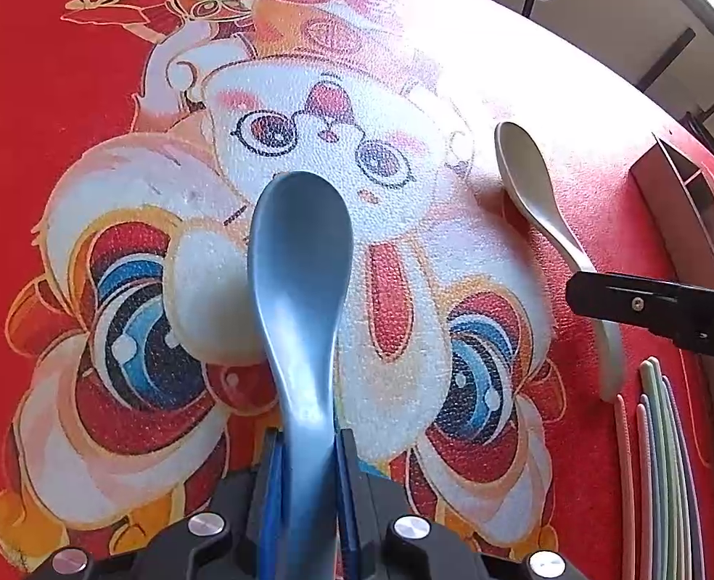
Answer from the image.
[request] Tell me how far into the scene the spot at 72,389 sits, measured from the camera.
[reply] 11.0 centimeters
[request] I'm wondering how far the spot at 519,354 is from the spot at 427,370.
[reply] 4.7 centimeters
[request] camera to the spot at 226,343 longer than camera to the spot at 511,131?
[reply] nope
[request] Range to the spot at 427,370?
[reply] 15.6 centimeters
[request] State how much farther from the camera the spot at 519,354 is than the spot at 126,425.
[reply] 6.4 centimeters
[request] From the camera, how far is the spot at 240,400?
[reply] 12.8 centimeters
[request] If I drew a straight line from the spot at 226,343 to the spot at 126,425, how long would it be?
[reply] 4.0 centimeters
[request] Distance of the spot at 511,131 relative to the spot at 240,400?
[reply] 18.8 centimeters
